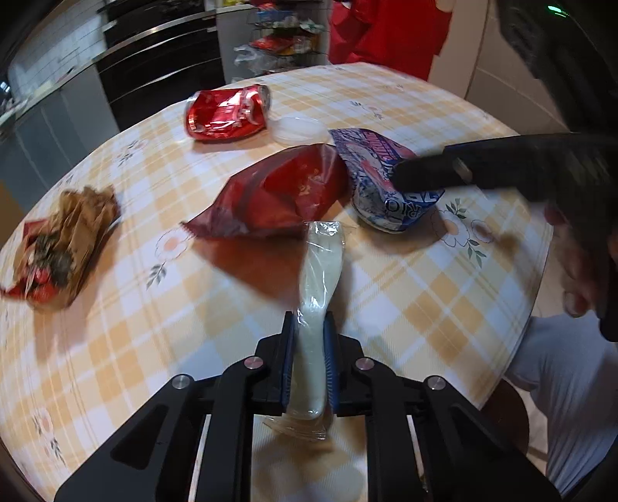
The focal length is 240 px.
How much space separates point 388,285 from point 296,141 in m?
0.176

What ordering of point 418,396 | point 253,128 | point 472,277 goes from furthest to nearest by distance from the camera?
1. point 253,128
2. point 472,277
3. point 418,396

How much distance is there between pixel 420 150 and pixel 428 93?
0.312 m

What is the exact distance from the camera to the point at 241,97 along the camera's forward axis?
0.708 ft

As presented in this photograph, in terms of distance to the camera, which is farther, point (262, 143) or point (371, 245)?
point (262, 143)

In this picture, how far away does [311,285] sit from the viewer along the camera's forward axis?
0.129 metres

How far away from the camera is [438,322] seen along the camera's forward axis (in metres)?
0.133

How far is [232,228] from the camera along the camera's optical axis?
0.462ft

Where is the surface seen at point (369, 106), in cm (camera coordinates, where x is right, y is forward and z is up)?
(9.4, 30.0, 22.7)

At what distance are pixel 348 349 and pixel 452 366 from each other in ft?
0.282

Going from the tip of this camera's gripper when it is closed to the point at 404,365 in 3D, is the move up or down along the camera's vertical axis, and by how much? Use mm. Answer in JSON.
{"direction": "down", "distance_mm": 29}

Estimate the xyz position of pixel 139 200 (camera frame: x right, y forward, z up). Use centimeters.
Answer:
(-17.0, 19.2, 5.6)

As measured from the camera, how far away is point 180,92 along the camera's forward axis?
4.199ft

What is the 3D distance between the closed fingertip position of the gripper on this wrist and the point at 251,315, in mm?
34

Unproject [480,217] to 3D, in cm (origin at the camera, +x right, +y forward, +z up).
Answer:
(16.8, 18.3, 3.7)

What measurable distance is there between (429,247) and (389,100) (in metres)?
0.306

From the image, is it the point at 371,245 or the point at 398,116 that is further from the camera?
the point at 398,116

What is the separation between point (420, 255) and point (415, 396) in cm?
11.6

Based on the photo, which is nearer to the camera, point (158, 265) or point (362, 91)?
point (158, 265)

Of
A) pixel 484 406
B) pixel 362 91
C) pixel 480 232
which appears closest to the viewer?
pixel 484 406

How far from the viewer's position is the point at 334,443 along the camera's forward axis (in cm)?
9.8

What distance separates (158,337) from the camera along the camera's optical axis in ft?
0.411

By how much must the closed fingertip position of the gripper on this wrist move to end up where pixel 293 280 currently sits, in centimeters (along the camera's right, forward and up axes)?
(-0.9, 1.9, 2.0)

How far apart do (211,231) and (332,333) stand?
0.097 meters

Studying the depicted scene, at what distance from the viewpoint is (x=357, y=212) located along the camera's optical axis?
0.174m

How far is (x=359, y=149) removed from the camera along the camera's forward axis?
0.571 feet

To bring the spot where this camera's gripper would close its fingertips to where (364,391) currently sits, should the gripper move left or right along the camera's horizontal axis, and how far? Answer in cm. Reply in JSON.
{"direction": "right", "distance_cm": 1.9}
